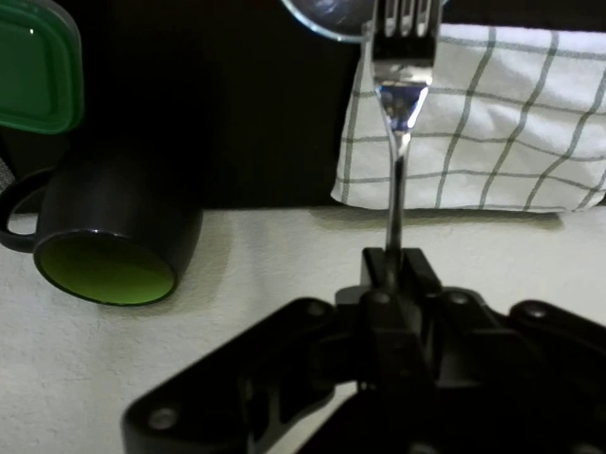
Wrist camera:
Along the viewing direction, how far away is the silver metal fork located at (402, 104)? It's 16.1 cm away.
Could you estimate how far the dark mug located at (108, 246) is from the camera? The camera is 28.6 cm from the dark mug located at (108, 246).
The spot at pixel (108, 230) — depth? 26.8 cm.
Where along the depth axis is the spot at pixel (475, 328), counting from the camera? Close to 10.7 cm.
